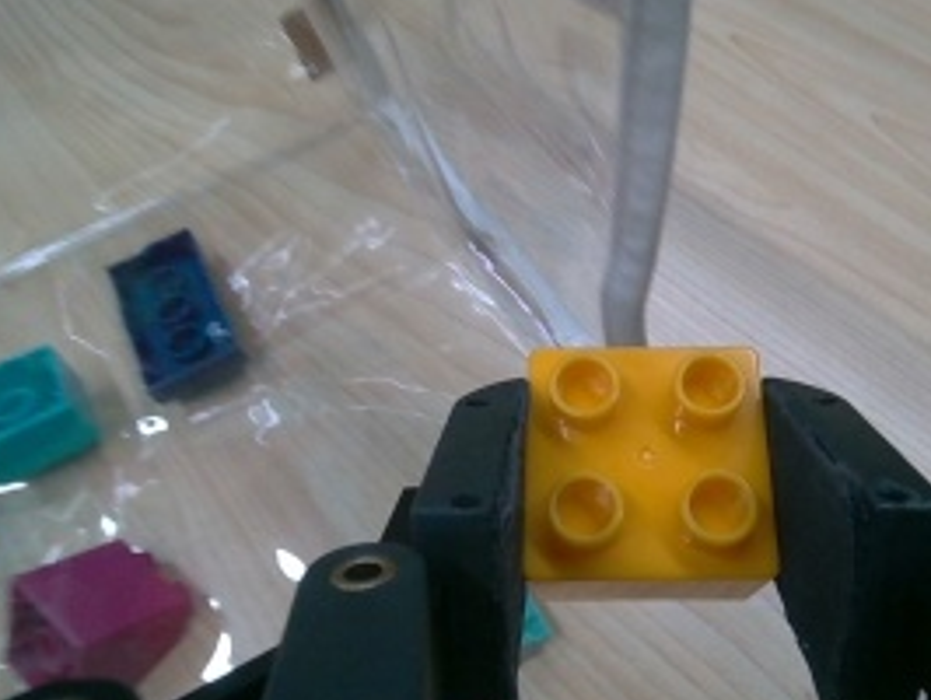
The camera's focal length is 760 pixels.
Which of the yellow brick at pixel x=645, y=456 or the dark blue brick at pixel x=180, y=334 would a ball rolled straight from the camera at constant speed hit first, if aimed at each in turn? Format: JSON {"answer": "the yellow brick"}
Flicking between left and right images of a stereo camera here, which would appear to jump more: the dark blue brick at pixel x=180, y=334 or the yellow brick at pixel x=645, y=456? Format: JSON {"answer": "the yellow brick"}
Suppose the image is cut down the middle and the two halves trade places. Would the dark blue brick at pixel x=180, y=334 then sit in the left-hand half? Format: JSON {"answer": "no"}
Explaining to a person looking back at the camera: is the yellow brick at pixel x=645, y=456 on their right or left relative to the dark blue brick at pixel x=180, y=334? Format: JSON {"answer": "left"}
